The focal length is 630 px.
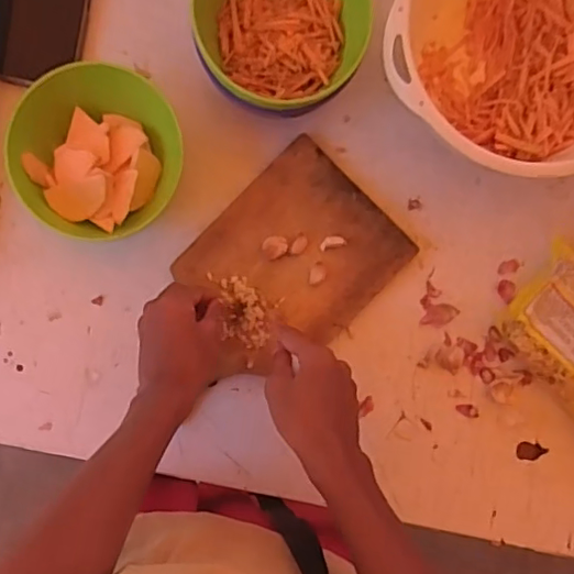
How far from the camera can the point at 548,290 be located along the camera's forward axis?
602 millimetres

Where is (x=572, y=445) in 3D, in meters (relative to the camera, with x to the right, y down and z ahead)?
(0.287, 0.163, 0.629)

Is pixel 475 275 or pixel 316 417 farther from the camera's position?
pixel 475 275

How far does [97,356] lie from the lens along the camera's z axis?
24.26 inches

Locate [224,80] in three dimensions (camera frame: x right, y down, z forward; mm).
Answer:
(-57, -175, 593)

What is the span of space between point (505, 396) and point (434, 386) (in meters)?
0.071

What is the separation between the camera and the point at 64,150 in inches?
23.35

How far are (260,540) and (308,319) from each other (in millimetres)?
229

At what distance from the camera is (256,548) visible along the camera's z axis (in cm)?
46.0

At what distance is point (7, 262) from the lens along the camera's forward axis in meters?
0.621

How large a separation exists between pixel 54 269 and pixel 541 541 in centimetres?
56.4

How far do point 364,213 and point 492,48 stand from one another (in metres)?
0.205

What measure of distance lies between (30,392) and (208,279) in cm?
21.3

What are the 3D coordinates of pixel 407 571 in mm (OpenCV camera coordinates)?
(82, 193, 402)

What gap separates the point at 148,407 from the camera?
48.5cm

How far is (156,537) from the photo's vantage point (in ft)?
1.492

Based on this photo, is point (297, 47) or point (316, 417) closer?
point (316, 417)

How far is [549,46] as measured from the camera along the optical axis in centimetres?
67.1

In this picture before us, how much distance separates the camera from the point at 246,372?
616mm

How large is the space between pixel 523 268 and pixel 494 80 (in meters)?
0.185
